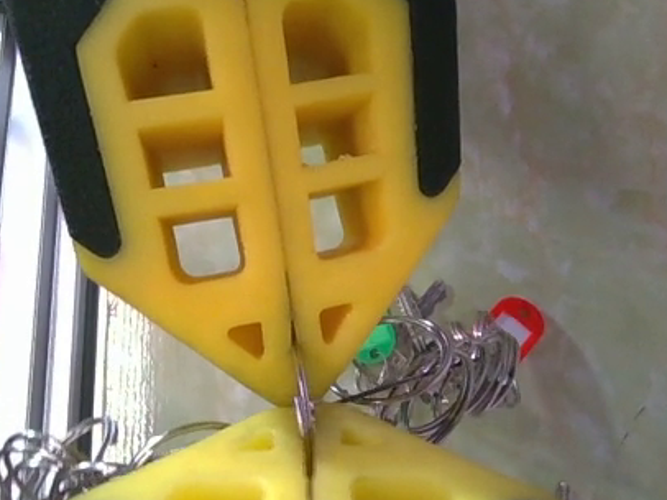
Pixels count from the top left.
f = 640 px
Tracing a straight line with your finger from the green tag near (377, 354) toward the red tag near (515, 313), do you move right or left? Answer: Right.
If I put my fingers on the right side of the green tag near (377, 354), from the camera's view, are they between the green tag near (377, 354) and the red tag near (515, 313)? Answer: Yes.
